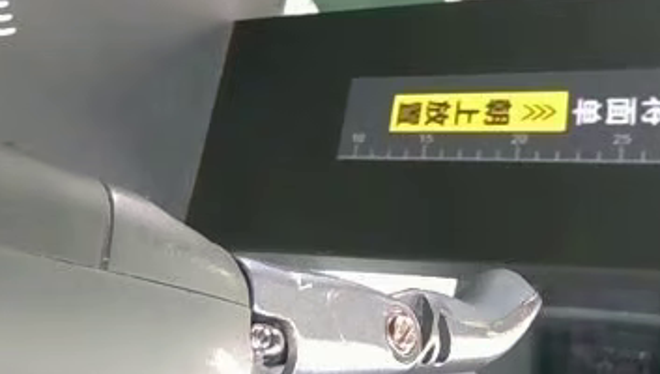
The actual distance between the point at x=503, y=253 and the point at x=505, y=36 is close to 10.3cm.
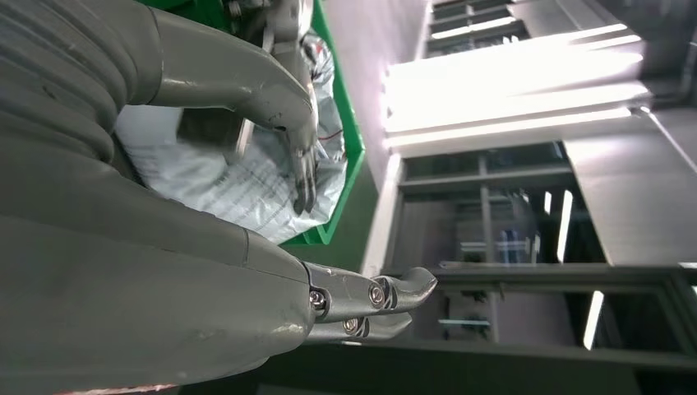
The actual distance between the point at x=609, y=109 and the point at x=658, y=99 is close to 32.1cm.
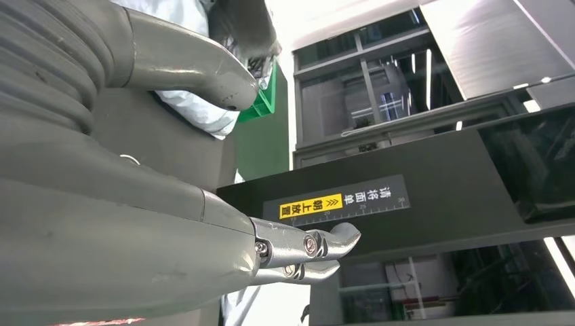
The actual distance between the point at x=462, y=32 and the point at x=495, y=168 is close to 290.9cm.
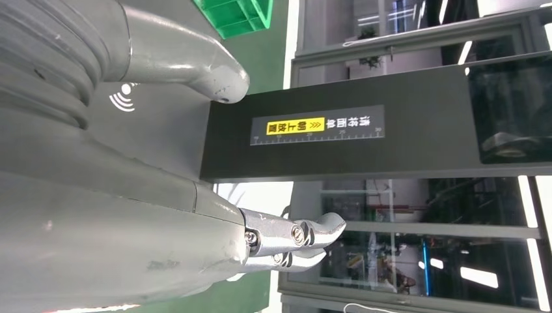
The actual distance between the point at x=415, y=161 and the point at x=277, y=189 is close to 32.1cm.
